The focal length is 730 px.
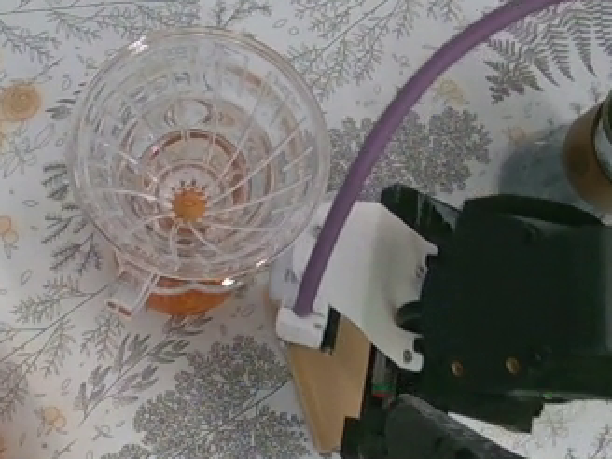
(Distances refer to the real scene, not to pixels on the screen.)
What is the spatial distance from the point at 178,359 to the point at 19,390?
0.11m

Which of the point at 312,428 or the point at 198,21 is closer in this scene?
the point at 312,428

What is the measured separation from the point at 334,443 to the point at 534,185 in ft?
0.77

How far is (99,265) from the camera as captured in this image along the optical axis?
1.567 ft

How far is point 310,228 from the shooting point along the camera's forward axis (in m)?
0.32

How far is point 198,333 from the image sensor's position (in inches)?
18.92

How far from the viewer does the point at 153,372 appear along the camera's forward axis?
0.47 meters

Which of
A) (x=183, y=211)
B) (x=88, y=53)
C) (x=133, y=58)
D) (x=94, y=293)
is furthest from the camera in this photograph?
(x=88, y=53)

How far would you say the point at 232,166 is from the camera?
35.6 cm

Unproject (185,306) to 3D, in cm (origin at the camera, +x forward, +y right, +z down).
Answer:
(47.4, -7.9, 5.1)

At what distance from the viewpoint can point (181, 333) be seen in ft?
1.57

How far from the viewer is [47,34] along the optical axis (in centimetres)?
50.8

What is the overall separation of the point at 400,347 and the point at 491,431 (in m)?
0.23

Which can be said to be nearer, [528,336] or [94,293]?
[528,336]

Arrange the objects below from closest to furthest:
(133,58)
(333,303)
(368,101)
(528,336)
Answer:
(528,336) < (333,303) < (133,58) < (368,101)

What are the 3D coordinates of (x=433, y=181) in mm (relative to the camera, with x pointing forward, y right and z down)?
(542, 88, -32)

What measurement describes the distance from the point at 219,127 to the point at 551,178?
0.30 metres

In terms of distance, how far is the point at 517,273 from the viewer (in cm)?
22.6

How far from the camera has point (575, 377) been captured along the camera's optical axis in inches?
9.10

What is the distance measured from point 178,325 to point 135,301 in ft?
0.11

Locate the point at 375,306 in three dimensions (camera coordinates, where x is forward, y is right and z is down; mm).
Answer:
(306, 28, 32)

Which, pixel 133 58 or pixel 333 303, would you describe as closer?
pixel 333 303

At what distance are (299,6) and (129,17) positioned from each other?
0.404 ft
